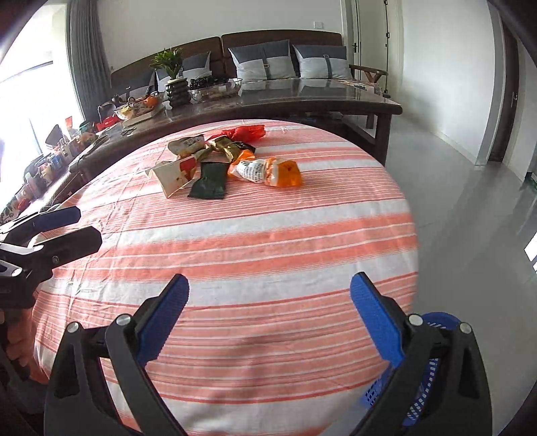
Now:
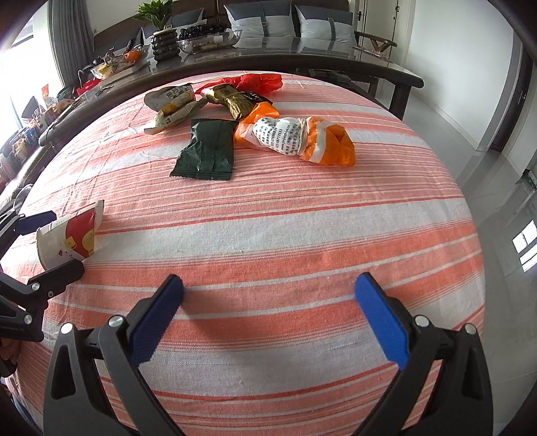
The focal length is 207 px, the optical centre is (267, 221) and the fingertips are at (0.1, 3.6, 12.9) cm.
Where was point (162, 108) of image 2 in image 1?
[180, 153]
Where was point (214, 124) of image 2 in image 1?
[215, 165]
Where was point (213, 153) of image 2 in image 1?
[214, 183]
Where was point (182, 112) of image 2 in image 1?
[194, 156]
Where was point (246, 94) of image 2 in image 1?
[237, 143]
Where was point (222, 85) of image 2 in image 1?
[221, 137]
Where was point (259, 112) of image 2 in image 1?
[243, 156]
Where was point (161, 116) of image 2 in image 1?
[179, 159]
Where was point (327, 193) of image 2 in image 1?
[280, 203]
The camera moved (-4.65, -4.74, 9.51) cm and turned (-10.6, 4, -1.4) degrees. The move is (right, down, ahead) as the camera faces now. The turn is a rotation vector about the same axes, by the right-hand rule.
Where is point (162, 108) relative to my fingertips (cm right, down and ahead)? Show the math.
Same point in image 1: (180, 153)
Lens distortion: too large to triangulate
Estimated depth ~ 20.1 cm
Right of the camera ~ -12.9 cm
Down from the camera ~ -13.8 cm
Offset = (right, down, depth) - fingertips = (-12.9, -13.8, 20.1) - (0.1, 3.6, 12.9) = (-13.0, -17.4, 7.2) cm
Is that point where the fingertips would close? no
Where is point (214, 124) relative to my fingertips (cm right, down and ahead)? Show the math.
Same point in image 1: (215, 165)
Lens distortion: large, but it mostly cancels out here
Without the rotation = (215, 165) rotated by (10.6, -4, 1.4) degrees = (197, 118)
Shift in x = 197 - 214 = -17 px
Pixels from centre = 197 - 267 = -70 px
Depth = (focal length * move right - pixels from centre * move ahead) / shift = (207 * (-4.65) - (-70) * 9.51) / (-17) = (-962.55 - (-665.7)) / (-17) = -296.85 / (-17) = 17.5 cm
Right of the camera ~ -5.0 cm
Down from the camera ~ -9.1 cm
Offset = (right, down, depth) - fingertips = (-5.0, -9.1, 17.5) - (0.1, 3.6, 12.9) = (-5.1, -12.7, 4.6) cm
Is that point where the fingertips would close? no
